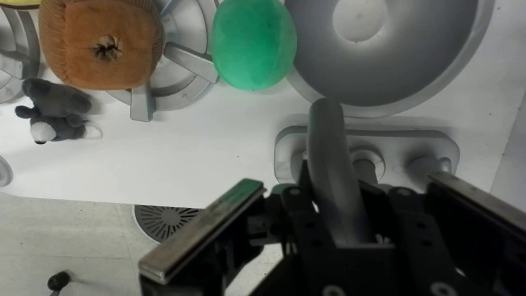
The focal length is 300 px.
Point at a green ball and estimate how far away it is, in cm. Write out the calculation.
Location: (254, 38)
Edges: (211, 45), (296, 45)
Span in the image = 296 - 211 = 85 px
Physical span ≈ 6.4 cm
Depth = focal length · physical span / span in the image = 300 · 6.4 / 85 = 22.6 cm
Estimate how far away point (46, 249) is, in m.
1.404
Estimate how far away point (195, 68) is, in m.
0.263
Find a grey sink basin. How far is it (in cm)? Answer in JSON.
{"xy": [386, 49], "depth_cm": 29.3}
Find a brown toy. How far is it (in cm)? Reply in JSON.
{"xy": [101, 34], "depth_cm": 19.2}
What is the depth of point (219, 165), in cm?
33.2
